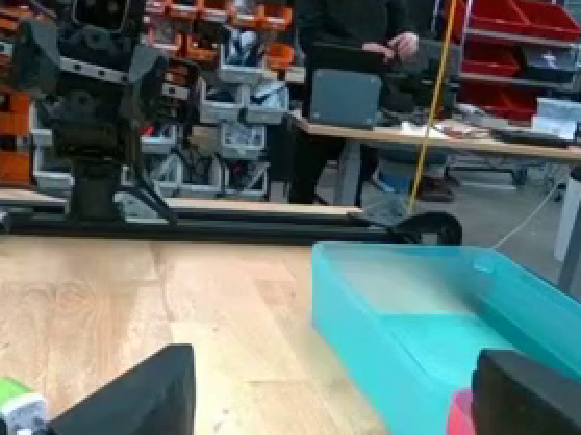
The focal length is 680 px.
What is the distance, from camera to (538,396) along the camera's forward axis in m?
0.084

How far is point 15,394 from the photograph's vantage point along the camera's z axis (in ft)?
1.226

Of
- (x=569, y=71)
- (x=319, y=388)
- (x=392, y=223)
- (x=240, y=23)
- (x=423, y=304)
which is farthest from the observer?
(x=569, y=71)

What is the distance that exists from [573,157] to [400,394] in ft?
7.781

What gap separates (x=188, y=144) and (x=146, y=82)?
6.039 feet

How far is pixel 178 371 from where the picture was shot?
0.092 meters

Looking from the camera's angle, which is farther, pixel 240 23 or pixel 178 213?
pixel 240 23

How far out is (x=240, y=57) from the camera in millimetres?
2325

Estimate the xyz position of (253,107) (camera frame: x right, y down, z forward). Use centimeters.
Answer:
(-13.2, -37.3, 232.8)

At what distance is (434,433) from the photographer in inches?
15.10

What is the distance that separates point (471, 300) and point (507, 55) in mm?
4585

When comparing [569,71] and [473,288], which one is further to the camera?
[569,71]

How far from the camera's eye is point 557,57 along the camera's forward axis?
16.316ft

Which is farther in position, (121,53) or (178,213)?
(178,213)

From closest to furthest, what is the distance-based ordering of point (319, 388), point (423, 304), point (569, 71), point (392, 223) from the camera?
point (319, 388)
point (423, 304)
point (392, 223)
point (569, 71)

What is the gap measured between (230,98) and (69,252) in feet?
5.718

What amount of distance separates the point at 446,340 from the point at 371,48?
1.847 m

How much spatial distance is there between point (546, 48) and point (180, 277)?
4.876 meters

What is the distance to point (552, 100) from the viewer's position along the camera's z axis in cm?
293.7

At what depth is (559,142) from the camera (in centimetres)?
273.3

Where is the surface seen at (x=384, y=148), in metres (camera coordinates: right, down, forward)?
(0.375, -0.274, 2.780)

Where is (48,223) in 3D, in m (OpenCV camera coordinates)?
(-0.256, 0.007, 0.703)

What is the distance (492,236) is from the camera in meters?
3.691
